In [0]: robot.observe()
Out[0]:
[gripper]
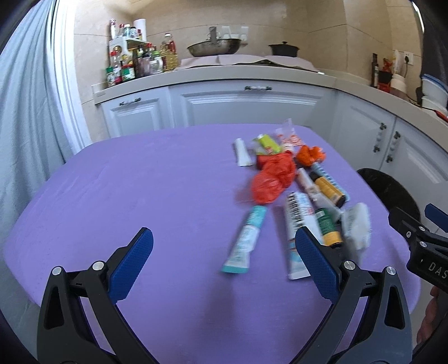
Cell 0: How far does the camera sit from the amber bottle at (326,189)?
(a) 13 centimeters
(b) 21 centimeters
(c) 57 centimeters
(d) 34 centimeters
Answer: (b) 21 centimeters
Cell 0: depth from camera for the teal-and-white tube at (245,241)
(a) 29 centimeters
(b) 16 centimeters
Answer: (b) 16 centimeters
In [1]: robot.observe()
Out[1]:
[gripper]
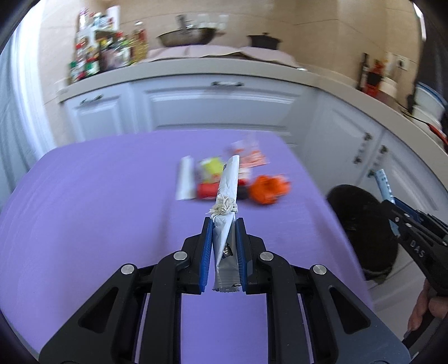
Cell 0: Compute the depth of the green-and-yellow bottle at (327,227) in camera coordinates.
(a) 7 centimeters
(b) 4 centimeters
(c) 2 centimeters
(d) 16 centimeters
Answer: (d) 16 centimeters
